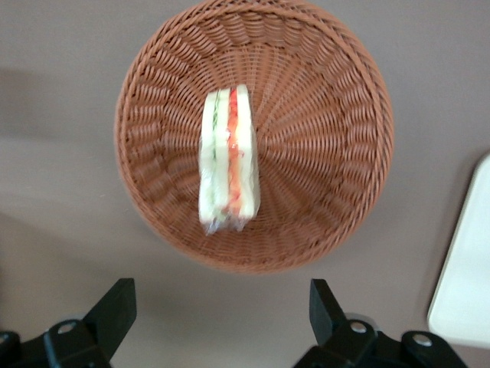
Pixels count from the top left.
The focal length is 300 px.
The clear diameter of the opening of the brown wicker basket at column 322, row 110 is 27.5 cm.
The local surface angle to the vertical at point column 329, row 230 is 28°.
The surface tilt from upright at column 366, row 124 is 28°.
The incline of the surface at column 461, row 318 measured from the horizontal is 1°.
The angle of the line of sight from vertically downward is 15°.
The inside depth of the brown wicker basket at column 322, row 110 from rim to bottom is 4.3 cm.
